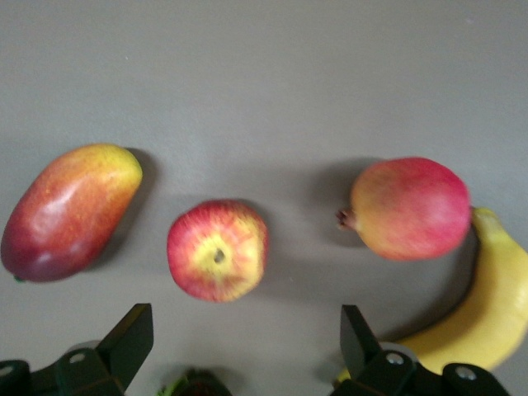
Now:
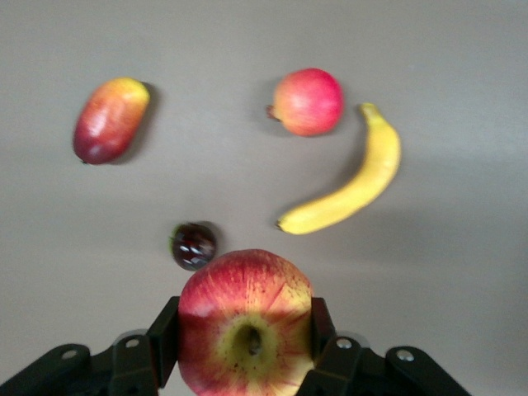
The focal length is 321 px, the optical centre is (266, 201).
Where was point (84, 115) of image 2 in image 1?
[25, 203]
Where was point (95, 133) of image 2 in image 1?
[40, 233]
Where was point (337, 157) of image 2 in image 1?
[426, 283]
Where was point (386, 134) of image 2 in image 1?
[518, 262]
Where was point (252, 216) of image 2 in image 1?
[291, 364]
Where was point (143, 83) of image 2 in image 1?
[134, 151]
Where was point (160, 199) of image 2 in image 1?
hidden
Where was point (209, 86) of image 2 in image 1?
[241, 162]
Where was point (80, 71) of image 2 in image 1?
[31, 121]
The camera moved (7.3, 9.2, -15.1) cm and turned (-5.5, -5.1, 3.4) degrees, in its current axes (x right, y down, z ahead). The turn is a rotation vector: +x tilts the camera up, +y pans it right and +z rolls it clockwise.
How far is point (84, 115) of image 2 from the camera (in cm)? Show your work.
In image 1: (25, 203)
Lens distortion: small
With the camera's turn undone = (25, 203) rotated by (5.5, 5.1, -3.4) degrees = (66, 186)
Disparity in y = 186 - 115 = 71 px
Pixels from centre = 186 - 201 = -15 px
Depth = (focal length * move down - pixels from centre * move ahead) / disparity = (321 * 9.2 - (-15) * (-15.1)) / 71 = (2953.2 - 226.5) / 71 = 2726.7 / 71 = 38.4 cm
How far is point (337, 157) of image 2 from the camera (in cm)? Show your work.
In image 1: (426, 283)
Lens distortion: small
With the camera's turn undone = (426, 283) rotated by (5.5, 5.1, -3.4) degrees = (464, 243)
Disparity in x = 464 - 337 = 127 px
Pixels from centre = 464 - 266 = 198 px
Depth = (focal length * move right - pixels from centre * move ahead) / disparity = (321 * 7.3 - 198 * (-15.1)) / 127 = (2343.3 - (-2989.8)) / 127 = 5333.1 / 127 = 42.0 cm
